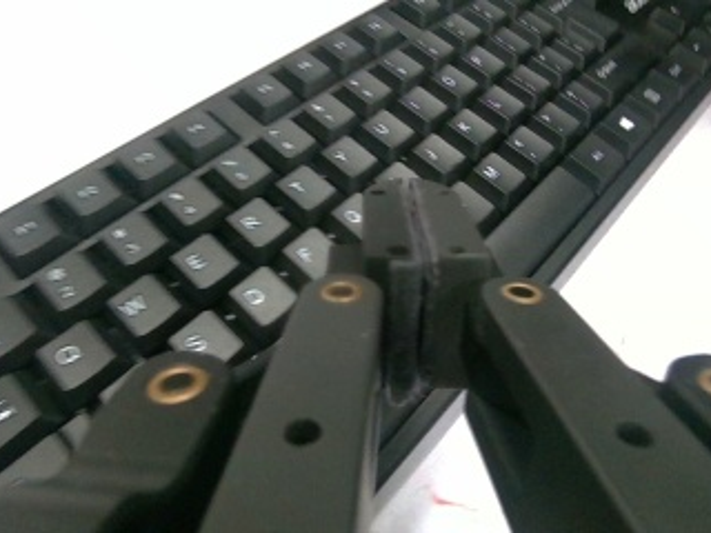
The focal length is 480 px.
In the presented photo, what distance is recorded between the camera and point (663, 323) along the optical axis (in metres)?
0.156

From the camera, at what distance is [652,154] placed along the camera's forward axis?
0.581ft

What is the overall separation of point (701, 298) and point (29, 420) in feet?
0.658

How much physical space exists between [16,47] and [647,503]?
0.254 meters

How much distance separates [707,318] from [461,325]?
0.121 meters

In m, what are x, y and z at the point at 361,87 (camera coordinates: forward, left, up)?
(0.172, -0.002, 0.064)

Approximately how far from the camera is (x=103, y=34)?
0.210 meters

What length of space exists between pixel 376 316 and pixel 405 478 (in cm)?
7.1

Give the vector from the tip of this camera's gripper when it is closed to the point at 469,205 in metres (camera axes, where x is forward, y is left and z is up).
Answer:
(0.043, -0.028, 0.015)

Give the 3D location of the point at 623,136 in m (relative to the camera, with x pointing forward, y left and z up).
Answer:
(0.173, -0.099, 0.048)

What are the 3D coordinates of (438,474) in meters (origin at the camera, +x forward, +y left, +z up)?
(0.127, -0.022, -0.055)

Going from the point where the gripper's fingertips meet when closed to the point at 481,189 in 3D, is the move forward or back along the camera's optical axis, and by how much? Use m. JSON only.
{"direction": "forward", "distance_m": 0.051}

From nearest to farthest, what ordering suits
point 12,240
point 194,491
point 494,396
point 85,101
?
point 194,491 → point 494,396 → point 12,240 → point 85,101

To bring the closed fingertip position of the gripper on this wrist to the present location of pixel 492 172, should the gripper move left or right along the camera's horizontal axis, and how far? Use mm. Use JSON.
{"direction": "right", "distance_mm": 37}

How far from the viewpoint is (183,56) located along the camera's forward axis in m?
0.207

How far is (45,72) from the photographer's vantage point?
195 mm

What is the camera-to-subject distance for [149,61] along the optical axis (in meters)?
0.203

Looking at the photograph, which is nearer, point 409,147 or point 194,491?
point 194,491

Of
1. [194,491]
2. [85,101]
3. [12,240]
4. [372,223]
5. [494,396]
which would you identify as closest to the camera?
[194,491]

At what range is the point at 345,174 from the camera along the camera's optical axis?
0.497 ft

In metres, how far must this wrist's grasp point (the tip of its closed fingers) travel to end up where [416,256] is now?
0.020

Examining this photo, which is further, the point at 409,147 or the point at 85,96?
the point at 85,96

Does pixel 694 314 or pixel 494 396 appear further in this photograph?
pixel 694 314

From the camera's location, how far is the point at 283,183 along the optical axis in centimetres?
14.8

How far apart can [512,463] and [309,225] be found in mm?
93

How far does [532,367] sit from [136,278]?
0.356ft

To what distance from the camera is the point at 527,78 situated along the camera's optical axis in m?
0.183
